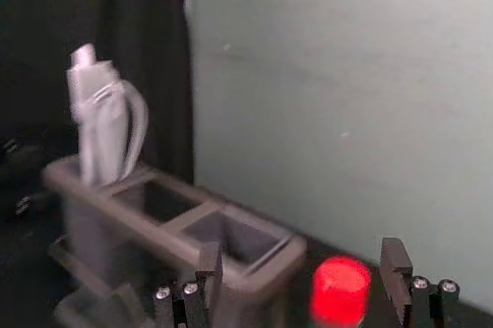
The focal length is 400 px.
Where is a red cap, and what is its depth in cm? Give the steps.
Position in the image: (340, 293)
Edges: (313, 287), (367, 297)
Size in the image = √((367 − 313)² + (297 − 287)²) = 55 px
Physical size ≈ 2.9 cm
Depth = focal length × physical size / size in the image = 400 × 2.9 / 55 = 21.1 cm
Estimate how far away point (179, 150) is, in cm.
104.3
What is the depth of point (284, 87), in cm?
87.9
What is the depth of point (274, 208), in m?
0.97
